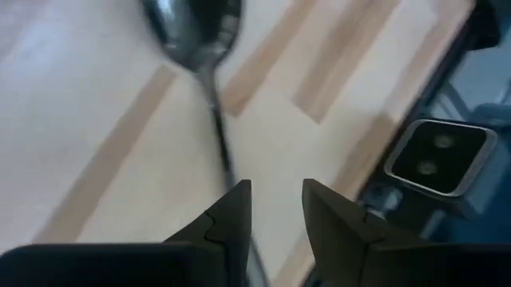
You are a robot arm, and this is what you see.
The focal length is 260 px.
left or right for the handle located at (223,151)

left

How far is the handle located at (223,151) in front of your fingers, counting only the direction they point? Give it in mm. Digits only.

25

